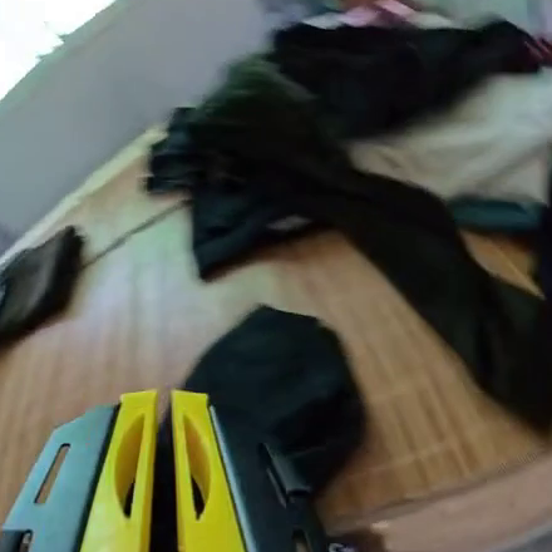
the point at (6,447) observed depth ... 54.5 centimetres
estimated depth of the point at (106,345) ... 62.5 centimetres
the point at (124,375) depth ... 53.8 centimetres
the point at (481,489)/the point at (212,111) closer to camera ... the point at (481,489)
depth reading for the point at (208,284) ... 61.8 centimetres
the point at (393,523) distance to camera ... 27.1 centimetres
